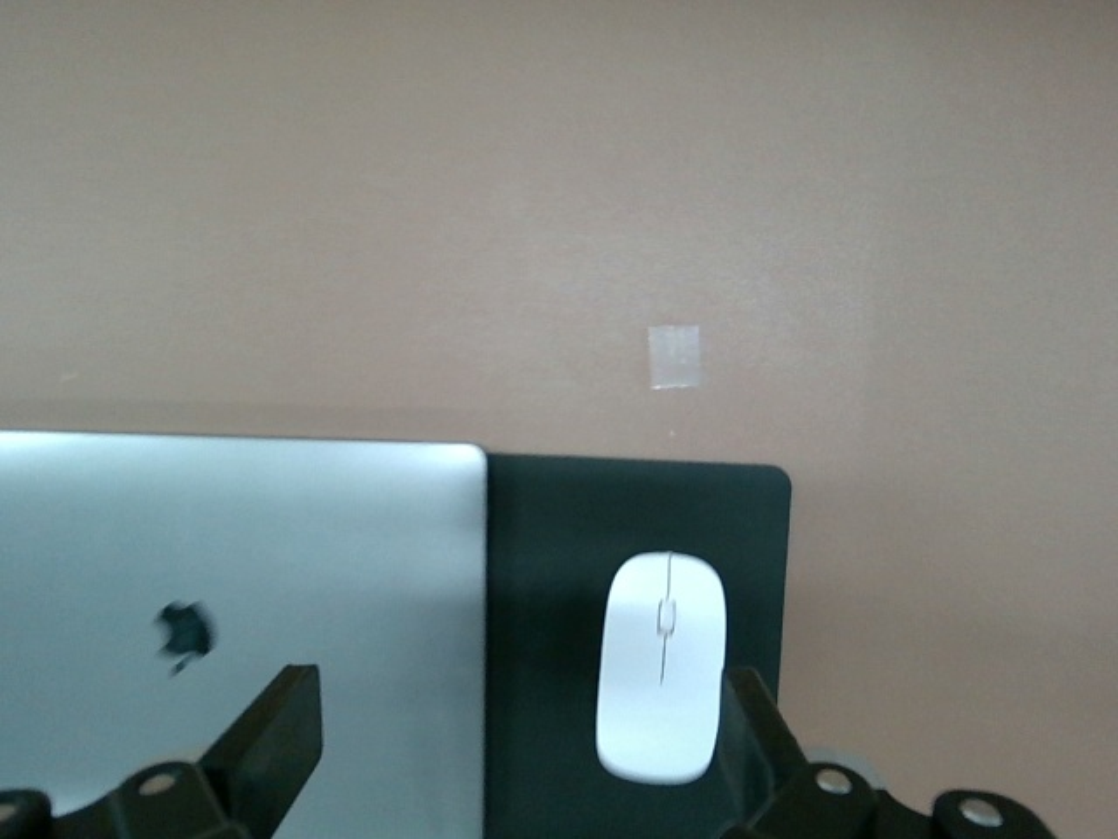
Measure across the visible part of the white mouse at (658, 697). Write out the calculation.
Actual size ≈ 11.7 cm
Opposite edges: (651, 781), (672, 553)
Size in the image = √((672 - 651)² + (781 - 553)²) = 229 px
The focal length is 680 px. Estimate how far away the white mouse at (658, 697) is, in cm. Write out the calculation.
Depth = focal length × actual size / size in the image = 680 × 11.7 / 229 = 34.7 cm
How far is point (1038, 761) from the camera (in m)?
0.328
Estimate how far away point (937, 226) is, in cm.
31.7
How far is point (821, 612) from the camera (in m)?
0.332
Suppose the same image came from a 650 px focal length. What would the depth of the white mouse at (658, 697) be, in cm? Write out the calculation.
Depth = focal length × actual size / size in the image = 650 × 11.7 / 229 = 33.2 cm
